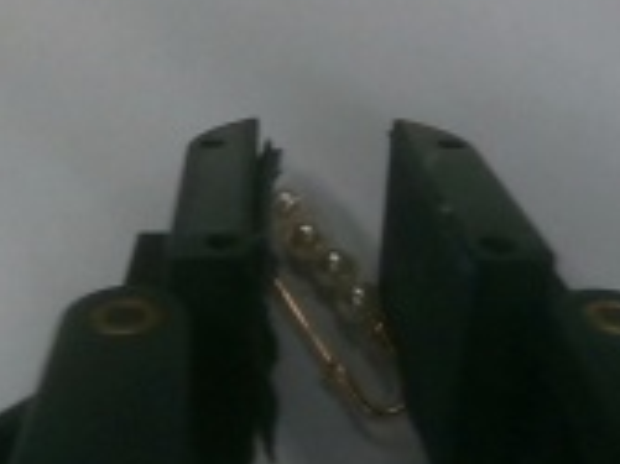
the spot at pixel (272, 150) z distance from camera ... 12.0 cm.
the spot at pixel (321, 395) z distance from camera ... 10.5 cm.
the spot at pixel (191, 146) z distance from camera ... 9.4 cm.
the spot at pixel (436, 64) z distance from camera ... 12.8 cm.
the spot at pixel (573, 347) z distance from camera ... 7.0 cm.
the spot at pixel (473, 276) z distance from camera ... 7.5 cm.
